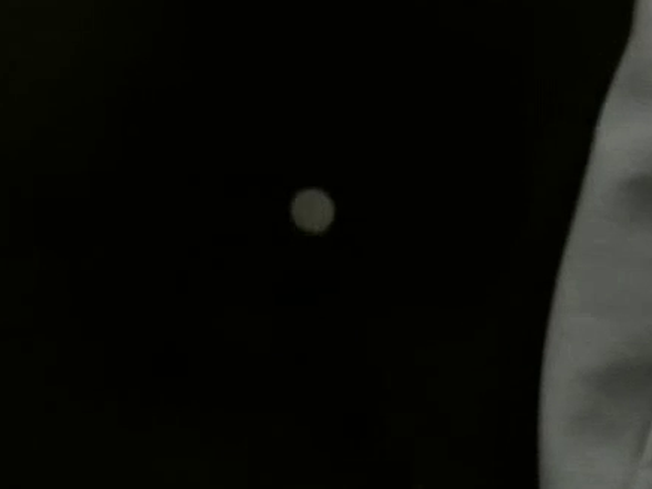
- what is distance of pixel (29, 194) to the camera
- 14.9 cm or so.
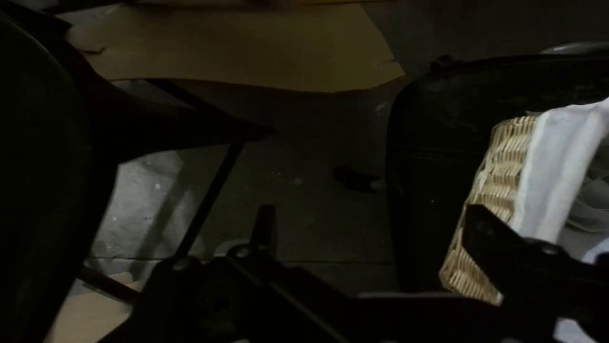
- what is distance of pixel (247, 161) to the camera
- 91.0 cm or so.
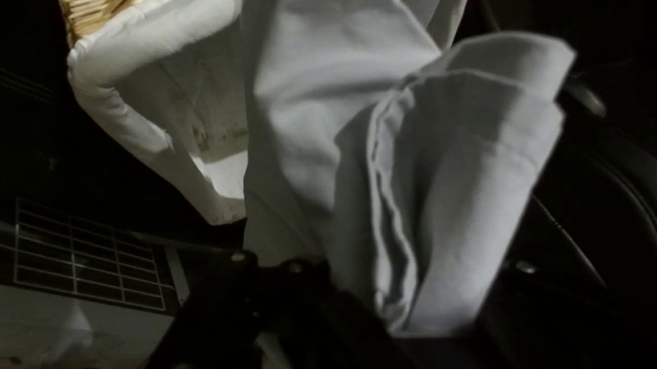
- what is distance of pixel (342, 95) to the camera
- 14.2 cm or so.
